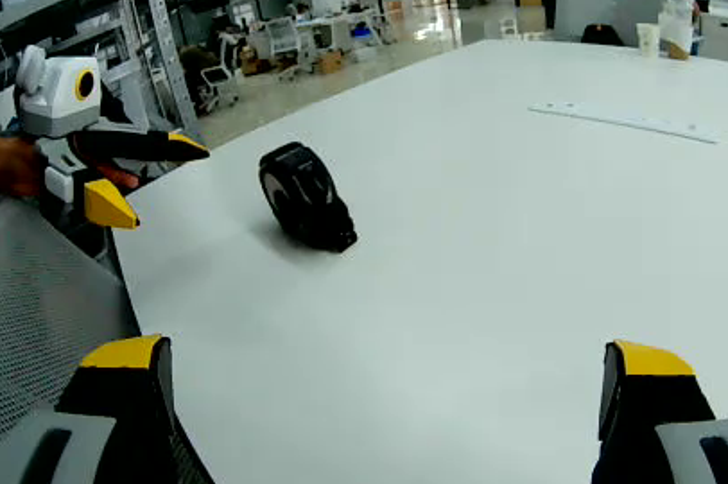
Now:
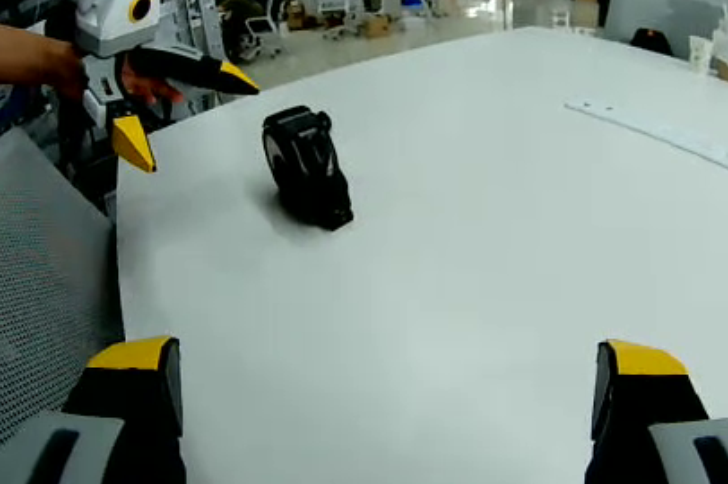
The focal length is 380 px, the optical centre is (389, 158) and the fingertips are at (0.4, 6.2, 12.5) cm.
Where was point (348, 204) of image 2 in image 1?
[351, 226]
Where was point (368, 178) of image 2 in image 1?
[362, 202]
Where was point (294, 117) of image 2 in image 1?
[290, 153]
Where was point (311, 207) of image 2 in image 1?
[317, 233]
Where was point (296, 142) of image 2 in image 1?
[297, 175]
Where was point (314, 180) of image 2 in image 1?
[317, 208]
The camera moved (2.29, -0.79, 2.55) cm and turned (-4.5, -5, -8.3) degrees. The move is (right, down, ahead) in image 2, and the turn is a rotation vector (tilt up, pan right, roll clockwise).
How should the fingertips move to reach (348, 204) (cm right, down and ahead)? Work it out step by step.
Same point in image 1: (351, 226)
Lens distortion: small
Without the rotation = (351, 226) rotated by (4.5, 5, 8.3) degrees = (377, 192)
Shift in x = 377 - 348 = 29 px
Pixels from centre = 377 - 389 = -12 px
Depth = (focal length · move right - pixels from centre · move ahead) / shift = (380 · 2.29 - (-12) · 2.55) / 29 = (870.2 - (-30.6)) / 29 = 900.8 / 29 = 31.1 cm
Right of the camera = (x - centre x) · depth / focal length = (348 - 389) · 31.1 / 380 = -3.4 cm
Down from the camera = (y - centre y) · depth / focal length = (204 - 158) · 31.1 / 380 = 3.8 cm
From the fingertips = (right, down, depth) - fingertips = (-3.4, 3.8, 31.1) - (0.4, 6.2, 12.5) = (-3.8, -2.4, 18.6) cm
Would closing now pinch that exact spot? no
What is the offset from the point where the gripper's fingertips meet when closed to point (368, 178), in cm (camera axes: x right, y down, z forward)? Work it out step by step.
Same point in image 1: (362, 202)
Lens distortion: small
Without the rotation = (362, 202) rotated by (4.5, 5, 8.3) degrees = (391, 170)
Shift in x = 391 - 368 = 23 px
Pixels from centre = 391 - 389 = 2 px
Depth = (focal length · move right - pixels from centre · move ahead) / shift = (380 · 2.29 - 2 · 2.55) / 23 = (870.2 - 5.1) / 23 = 865.1 / 23 = 37.6 cm
Right of the camera = (x - centre x) · depth / focal length = (368 - 389) · 37.6 / 380 = -2.1 cm
Down from the camera = (y - centre y) · depth / focal length = (178 - 158) · 37.6 / 380 = 2.0 cm
From the fingertips = (right, down, depth) - fingertips = (-2.1, 2.0, 37.6) - (0.4, 6.2, 12.5) = (-2.5, -4.2, 25.1) cm
Would closing now pinch that exact spot? no
